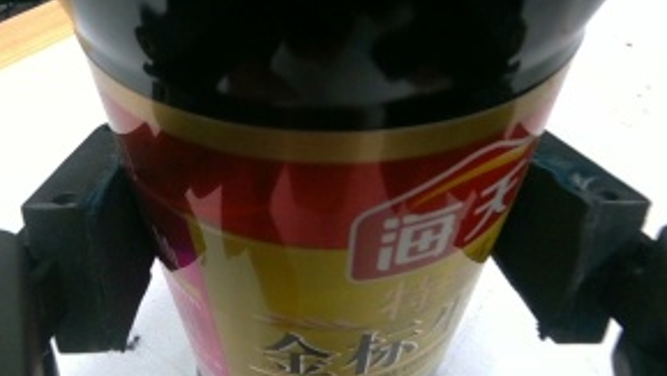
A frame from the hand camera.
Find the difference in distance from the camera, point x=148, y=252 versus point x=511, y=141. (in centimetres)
~2.8 centimeters.
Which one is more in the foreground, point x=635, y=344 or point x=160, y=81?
Point x=160, y=81.
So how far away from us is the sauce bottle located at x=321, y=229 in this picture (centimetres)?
~6.7 centimeters.
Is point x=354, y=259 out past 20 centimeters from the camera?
No.
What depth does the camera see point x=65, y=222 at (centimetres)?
~7.2 centimeters.
